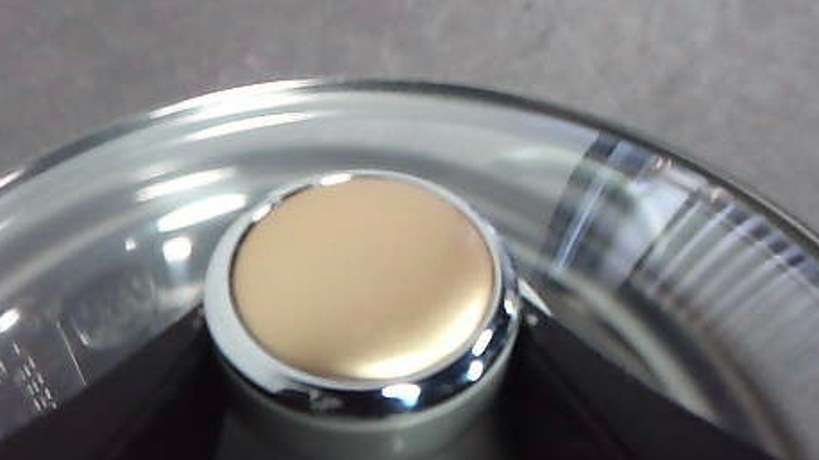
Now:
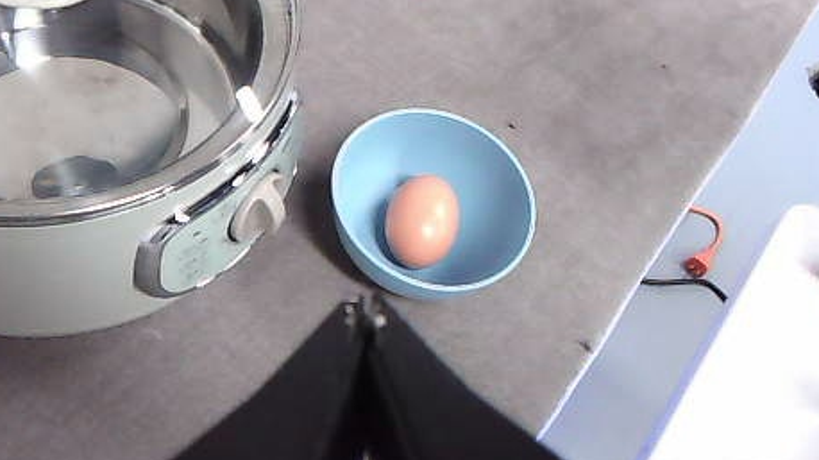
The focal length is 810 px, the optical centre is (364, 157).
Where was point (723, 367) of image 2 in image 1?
out of view
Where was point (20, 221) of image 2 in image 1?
out of view
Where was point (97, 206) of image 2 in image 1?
out of view
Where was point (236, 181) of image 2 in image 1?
out of view
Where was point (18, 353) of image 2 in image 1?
out of view
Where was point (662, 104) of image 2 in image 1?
out of view
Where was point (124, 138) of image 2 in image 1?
out of view
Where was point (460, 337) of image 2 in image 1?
out of view
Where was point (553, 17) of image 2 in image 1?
out of view
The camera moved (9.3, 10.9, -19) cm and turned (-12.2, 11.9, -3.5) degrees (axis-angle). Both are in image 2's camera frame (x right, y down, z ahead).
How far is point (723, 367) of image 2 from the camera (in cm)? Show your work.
Match in image 1: out of view, so can't triangulate
Estimated depth ≈ 62.9 cm
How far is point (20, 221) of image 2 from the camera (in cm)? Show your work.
Match in image 1: out of view, so can't triangulate
Estimated depth ≈ 31.8 cm
